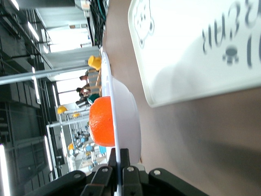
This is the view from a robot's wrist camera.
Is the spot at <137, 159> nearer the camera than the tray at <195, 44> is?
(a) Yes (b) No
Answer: (a)
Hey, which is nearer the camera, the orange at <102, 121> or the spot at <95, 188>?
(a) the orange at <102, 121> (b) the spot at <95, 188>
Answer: (b)
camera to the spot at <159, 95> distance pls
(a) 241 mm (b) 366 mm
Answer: (b)
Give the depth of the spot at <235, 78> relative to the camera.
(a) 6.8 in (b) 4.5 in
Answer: (a)
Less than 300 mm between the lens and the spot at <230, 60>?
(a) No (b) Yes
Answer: (b)
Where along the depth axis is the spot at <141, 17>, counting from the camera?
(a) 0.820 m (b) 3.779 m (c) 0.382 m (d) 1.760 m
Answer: (c)
